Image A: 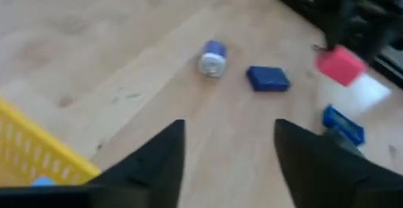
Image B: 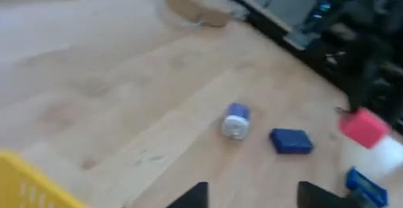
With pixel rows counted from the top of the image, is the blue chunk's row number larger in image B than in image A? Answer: yes
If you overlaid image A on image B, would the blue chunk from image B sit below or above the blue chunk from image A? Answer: below
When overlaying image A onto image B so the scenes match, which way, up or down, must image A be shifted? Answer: down
